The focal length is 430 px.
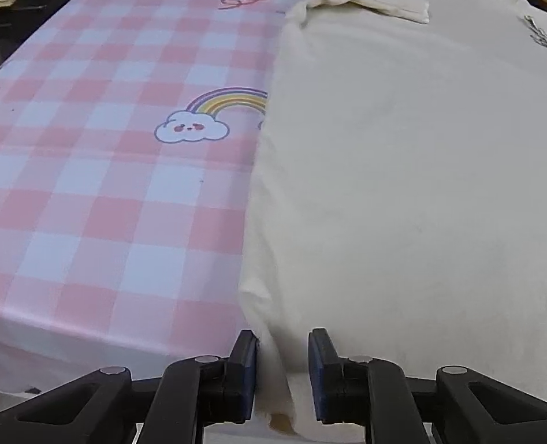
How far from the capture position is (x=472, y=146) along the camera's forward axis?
0.887 ft

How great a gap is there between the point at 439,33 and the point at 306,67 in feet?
0.617

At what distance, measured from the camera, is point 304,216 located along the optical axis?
211 millimetres

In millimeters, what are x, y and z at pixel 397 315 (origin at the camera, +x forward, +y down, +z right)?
(183, 41, 55)

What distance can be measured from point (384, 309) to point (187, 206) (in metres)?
0.105

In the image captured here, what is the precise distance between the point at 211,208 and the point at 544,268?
18.8 cm

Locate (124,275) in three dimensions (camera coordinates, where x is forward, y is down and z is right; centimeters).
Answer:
(18.1, 2.3, -6.6)

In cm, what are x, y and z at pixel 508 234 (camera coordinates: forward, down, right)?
(22.4, 0.6, 13.6)

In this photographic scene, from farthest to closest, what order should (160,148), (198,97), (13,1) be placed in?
1. (13,1)
2. (198,97)
3. (160,148)

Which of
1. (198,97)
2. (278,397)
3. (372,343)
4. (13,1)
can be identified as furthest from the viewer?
(13,1)

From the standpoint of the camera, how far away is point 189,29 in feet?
1.066

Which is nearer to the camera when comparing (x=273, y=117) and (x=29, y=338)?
(x=29, y=338)

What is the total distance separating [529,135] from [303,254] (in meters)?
0.229

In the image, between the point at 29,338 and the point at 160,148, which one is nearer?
the point at 29,338

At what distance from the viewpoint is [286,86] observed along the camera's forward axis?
28.3 cm

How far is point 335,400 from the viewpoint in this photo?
95 mm

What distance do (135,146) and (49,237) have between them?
73mm

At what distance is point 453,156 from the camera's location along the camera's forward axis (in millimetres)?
260

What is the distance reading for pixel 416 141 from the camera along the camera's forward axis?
26.3 cm

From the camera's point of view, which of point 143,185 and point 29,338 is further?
point 143,185

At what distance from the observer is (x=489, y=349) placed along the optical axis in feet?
0.581

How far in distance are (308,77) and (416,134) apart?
0.086m

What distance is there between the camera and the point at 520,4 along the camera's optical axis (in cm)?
50.6
